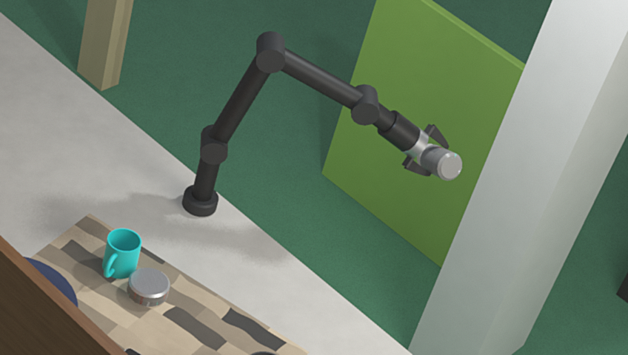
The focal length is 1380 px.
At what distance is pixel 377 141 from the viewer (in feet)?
14.55

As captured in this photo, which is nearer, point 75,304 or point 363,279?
point 75,304

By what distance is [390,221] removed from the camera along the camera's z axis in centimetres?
452.5

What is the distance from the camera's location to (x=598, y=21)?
3.26 metres

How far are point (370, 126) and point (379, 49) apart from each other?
0.28 metres

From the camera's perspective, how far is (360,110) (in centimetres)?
285.1

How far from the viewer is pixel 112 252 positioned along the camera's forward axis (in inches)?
110.28

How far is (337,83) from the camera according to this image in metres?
2.83

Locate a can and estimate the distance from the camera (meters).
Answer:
(148, 287), 2.794 meters

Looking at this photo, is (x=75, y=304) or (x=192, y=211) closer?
(x=75, y=304)

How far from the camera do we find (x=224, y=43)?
5.11m

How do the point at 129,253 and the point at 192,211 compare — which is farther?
the point at 192,211

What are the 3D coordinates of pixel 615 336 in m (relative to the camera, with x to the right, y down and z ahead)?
(0.960, 0.508, 4.400)

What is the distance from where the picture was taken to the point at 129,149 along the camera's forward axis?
3.16m

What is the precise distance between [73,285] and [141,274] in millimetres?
137

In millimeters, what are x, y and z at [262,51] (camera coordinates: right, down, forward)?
(-103, -252, 2763)

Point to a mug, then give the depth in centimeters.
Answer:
(121,253), 279.5 centimeters

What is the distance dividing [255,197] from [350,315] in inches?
63.63

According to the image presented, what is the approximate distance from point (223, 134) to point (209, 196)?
7.08 inches
